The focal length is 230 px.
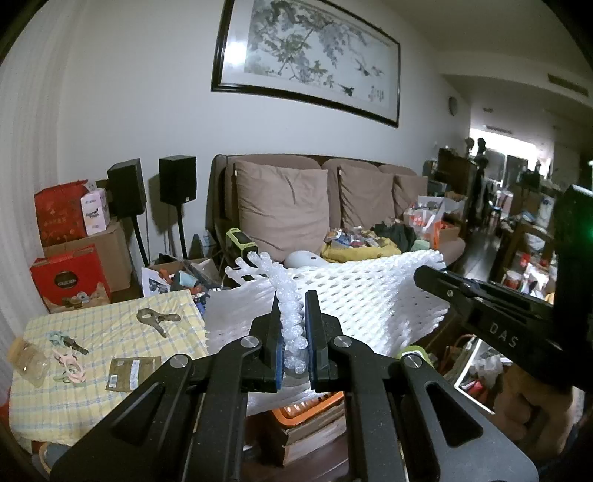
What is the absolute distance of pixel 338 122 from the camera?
4.873 feet

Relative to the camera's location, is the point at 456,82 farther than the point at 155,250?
Yes

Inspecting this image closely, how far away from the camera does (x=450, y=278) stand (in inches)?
5.30

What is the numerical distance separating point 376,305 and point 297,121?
4.661 feet

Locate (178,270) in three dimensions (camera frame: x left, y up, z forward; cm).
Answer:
(47.6, -13.0, 84.6)

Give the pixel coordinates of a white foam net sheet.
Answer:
(371, 293)

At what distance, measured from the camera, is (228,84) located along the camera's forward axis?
1.018 meters

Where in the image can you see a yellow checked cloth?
[111,356]

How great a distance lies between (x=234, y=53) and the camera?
94.3 centimetres

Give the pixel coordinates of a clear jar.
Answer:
[28, 362]

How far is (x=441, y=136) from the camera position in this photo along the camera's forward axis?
7.741 feet

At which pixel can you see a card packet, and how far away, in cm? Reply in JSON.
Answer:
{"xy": [133, 373], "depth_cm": 29.4}

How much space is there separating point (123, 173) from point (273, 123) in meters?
0.901

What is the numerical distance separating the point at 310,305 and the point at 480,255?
147.20 inches

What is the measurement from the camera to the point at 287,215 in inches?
44.22

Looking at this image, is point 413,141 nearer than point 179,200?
No

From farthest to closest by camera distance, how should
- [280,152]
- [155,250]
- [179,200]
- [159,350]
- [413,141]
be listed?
[413,141] > [280,152] > [155,250] > [179,200] > [159,350]

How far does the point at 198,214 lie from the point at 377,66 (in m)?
1.862

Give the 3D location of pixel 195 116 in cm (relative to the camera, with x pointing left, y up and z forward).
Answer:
(52.8, 64.7, 100.7)

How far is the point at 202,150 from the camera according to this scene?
1.106m

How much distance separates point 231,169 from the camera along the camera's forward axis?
3.545 feet
